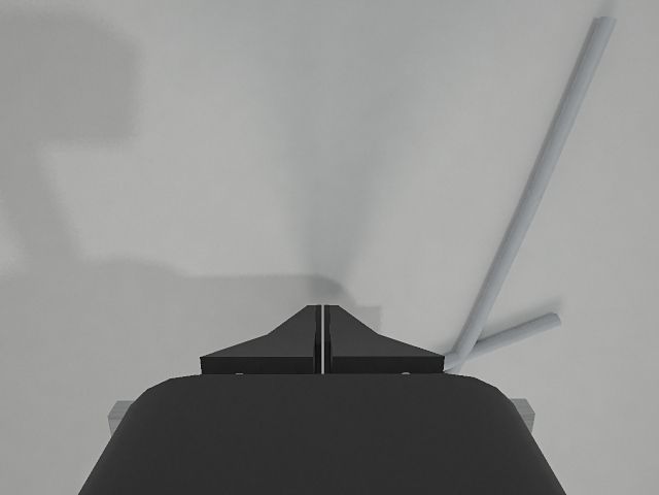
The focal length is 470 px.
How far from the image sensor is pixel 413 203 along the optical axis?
148mm

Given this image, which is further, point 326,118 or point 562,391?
point 562,391

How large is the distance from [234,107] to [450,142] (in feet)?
0.210

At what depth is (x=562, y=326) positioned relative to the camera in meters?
0.167

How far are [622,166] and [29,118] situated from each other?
0.577 ft

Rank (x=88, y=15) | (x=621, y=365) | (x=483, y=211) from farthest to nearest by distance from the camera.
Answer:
(x=621, y=365)
(x=483, y=211)
(x=88, y=15)

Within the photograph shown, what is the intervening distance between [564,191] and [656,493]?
0.146 m

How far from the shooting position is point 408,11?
129mm

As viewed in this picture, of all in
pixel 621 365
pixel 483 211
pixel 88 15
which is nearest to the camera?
pixel 88 15

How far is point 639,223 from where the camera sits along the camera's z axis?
0.155 meters

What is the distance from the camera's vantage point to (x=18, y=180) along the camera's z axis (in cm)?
13.7

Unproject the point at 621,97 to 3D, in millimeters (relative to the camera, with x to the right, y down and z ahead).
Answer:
(86, -44, 141)

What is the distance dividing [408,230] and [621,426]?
0.400ft

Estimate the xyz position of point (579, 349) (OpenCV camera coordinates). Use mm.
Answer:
(90, 37, 171)

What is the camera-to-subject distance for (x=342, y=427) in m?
0.079

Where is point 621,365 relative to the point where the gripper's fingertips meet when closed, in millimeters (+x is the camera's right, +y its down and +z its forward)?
(110, 20, 21)

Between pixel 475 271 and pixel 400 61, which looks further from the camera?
pixel 475 271

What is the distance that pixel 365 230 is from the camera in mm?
150

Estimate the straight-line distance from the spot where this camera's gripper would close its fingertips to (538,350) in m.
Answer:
0.080

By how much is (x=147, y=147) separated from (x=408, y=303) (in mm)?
95

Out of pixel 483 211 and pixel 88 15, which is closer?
pixel 88 15

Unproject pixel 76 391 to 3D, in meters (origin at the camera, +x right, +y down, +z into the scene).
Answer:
(-0.087, 0.049, 0.163)

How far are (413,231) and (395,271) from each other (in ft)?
0.048

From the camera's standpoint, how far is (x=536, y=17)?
13.1 cm

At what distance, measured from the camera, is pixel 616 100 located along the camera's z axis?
0.141 m

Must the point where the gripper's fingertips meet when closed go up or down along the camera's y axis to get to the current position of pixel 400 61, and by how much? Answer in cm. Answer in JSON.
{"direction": "up", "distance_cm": 7.5}

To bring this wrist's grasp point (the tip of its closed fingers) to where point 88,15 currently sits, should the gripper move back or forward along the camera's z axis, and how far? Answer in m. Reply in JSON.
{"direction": "back", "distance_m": 0.030}
